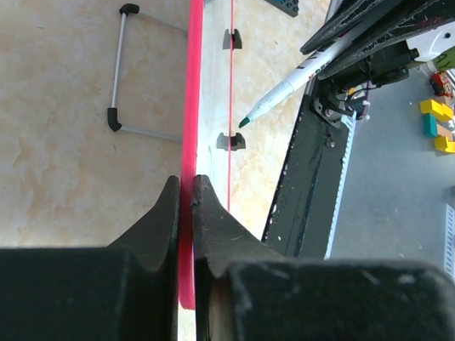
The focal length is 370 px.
1. How far away from the fingertips is the marker? In centimeters, please.
11.0
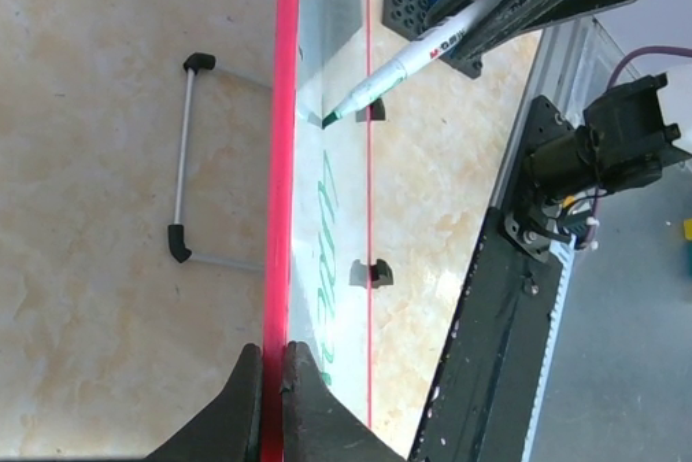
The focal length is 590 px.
2. How far away from the fingertips is the marker? In centimeters, please.
13.6
